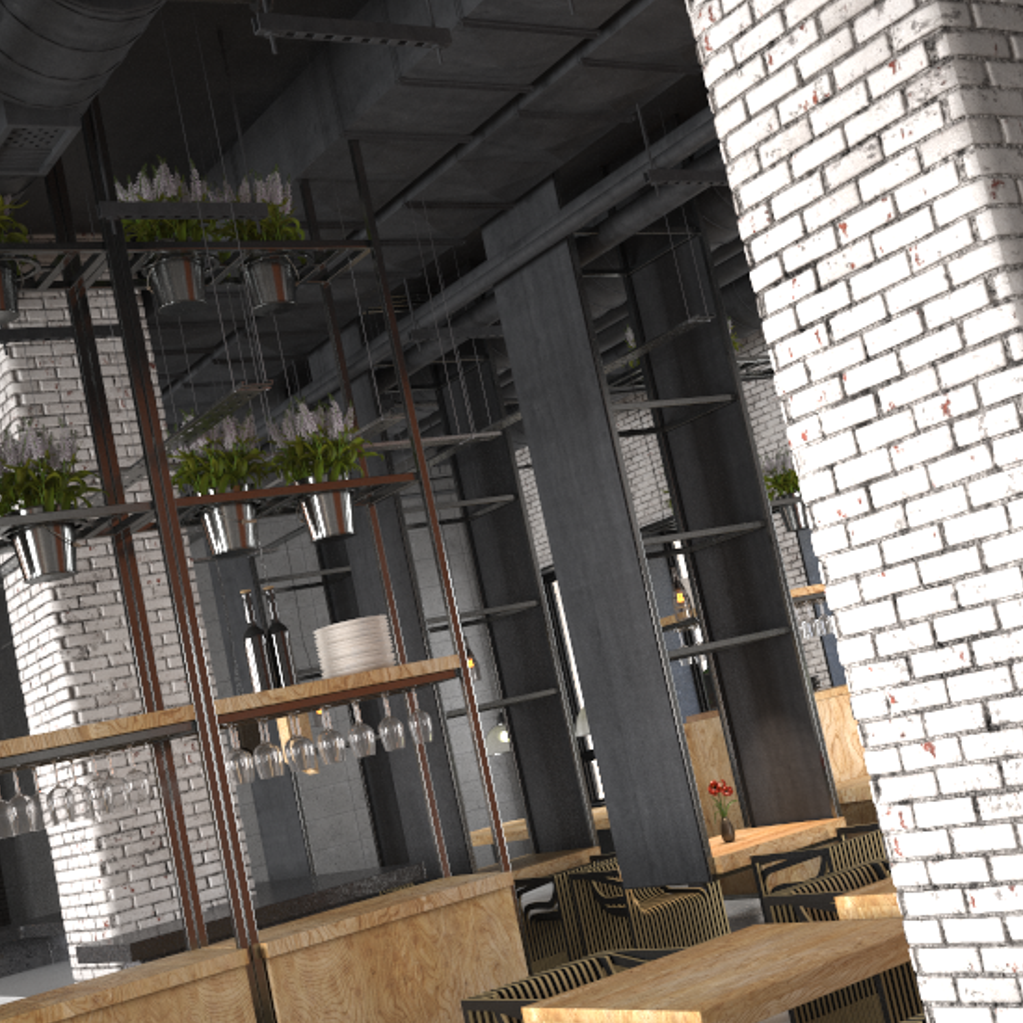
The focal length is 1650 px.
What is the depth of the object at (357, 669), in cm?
750.0
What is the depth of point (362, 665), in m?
7.48
